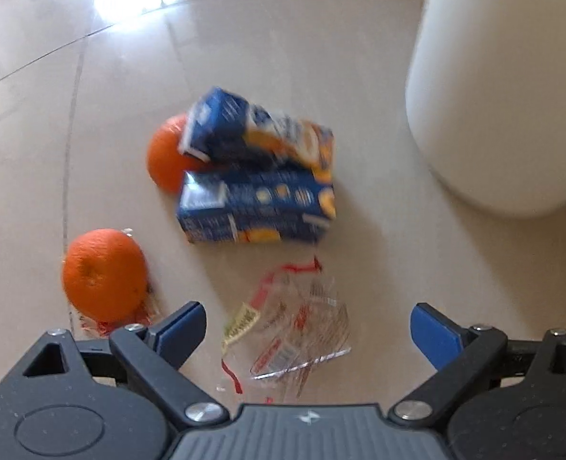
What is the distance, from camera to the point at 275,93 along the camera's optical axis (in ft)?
1.113

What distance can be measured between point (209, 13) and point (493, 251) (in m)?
0.423

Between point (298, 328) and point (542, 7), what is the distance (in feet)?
0.877

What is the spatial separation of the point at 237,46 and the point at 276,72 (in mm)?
64

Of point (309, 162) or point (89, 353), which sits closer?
point (89, 353)

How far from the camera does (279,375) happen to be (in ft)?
0.869

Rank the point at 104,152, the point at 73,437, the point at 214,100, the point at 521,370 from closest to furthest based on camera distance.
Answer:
the point at 73,437 < the point at 521,370 < the point at 214,100 < the point at 104,152

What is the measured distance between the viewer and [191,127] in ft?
0.866

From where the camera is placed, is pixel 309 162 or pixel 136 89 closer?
pixel 309 162

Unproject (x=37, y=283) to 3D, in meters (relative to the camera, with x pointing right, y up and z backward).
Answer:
(-0.246, -0.054, -0.292)

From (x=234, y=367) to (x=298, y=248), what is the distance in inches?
4.38

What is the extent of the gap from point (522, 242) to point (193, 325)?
0.303 meters

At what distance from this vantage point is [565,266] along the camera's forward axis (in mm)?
264

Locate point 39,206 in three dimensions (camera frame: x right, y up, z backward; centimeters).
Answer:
(-26.3, 2.3, -31.9)

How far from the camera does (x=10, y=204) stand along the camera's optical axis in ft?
1.051

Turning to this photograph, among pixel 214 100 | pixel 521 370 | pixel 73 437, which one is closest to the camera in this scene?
pixel 73 437

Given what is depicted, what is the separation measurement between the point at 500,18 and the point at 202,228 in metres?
0.245

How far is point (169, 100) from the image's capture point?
1.140 ft

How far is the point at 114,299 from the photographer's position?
0.255m

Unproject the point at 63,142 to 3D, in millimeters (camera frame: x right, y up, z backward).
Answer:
(-251, 96, -341)

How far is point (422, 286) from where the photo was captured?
0.929 ft

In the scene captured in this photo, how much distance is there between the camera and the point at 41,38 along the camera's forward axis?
15.93 inches

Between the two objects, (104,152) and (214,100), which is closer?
(214,100)
